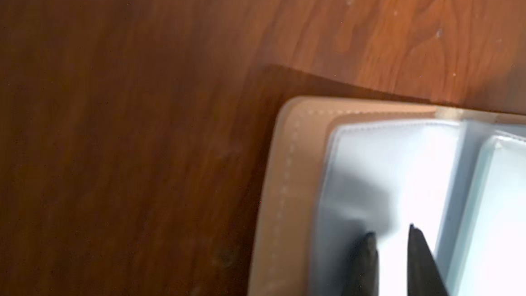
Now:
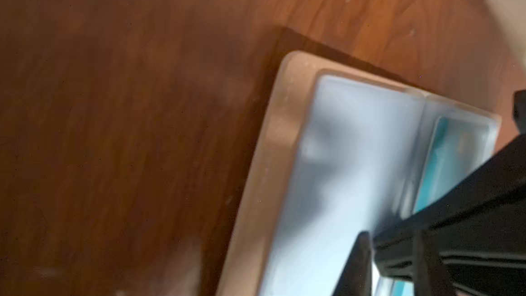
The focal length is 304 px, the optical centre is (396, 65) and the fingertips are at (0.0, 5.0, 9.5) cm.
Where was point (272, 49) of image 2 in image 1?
[241, 83]
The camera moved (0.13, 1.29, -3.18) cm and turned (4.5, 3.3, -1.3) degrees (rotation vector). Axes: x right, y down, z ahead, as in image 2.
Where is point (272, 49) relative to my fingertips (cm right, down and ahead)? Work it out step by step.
Same point in image 1: (241, 83)
Lens distortion: small
With the camera's turn undone = (241, 83) rotated by (-4.5, -3.3, 1.3) degrees = (216, 104)
Disparity in x = 216 - 272 = -56 px
Pixels from centre = 216 - 396 = -180 px
Depth = (focal length × move right - pixels from centre × move ahead) / disparity = (304 × 0.13 - (-180) × (-3.18)) / (-56) = (39.52 - 572.4) / (-56) = -532.88 / (-56) = 9.5 cm
Right of the camera = (x - centre x) × depth / focal length = (272 - 396) × 9.5 / 304 = -3.9 cm
Down from the camera = (y - centre y) × depth / focal length = (49 - 65) × 9.5 / 304 = -0.5 cm
Offset = (right, down, depth) - fingertips = (-3.9, -0.5, 9.5) - (0.0, 5.0, 9.5) = (-3.9, -5.5, 0.0) cm
Between the fingers? no
